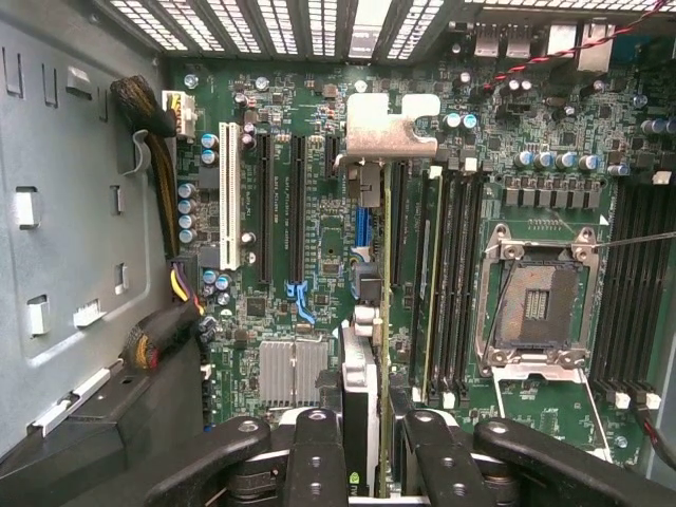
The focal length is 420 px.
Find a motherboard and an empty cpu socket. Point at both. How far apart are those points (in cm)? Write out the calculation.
Motherboard: pixel (316, 254), depth ~ 26.3 cm
Empty cpu socket: pixel (539, 302), depth ~ 27.0 cm
Offset across the image ~ 14.8 cm
Depth offset = 27.0 - 26.3 = 0.7 cm
Straight-line distance = sqrt(offset across the image**2 + depth offset**2) = sqrt(14.8**2 + 0.7**2) = 14.8 cm
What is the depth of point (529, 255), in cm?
26.4
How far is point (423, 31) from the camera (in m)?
0.19
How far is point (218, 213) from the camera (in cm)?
25.8
